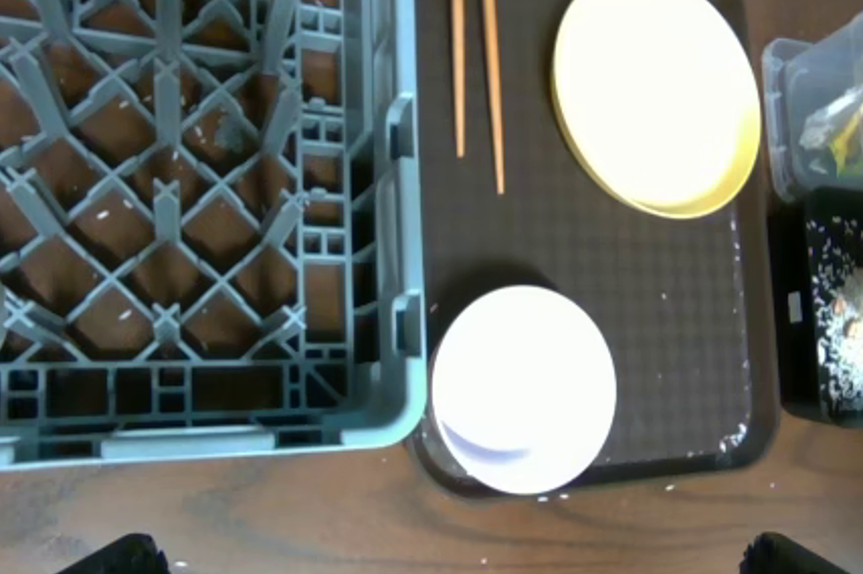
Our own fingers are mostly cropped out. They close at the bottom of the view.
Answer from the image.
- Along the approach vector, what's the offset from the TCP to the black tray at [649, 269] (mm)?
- The black tray at [649, 269]: 380 mm.
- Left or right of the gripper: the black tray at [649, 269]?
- From what I can see, right.
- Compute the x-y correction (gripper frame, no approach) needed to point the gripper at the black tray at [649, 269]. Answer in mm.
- Move 148 mm right and 93 mm down.
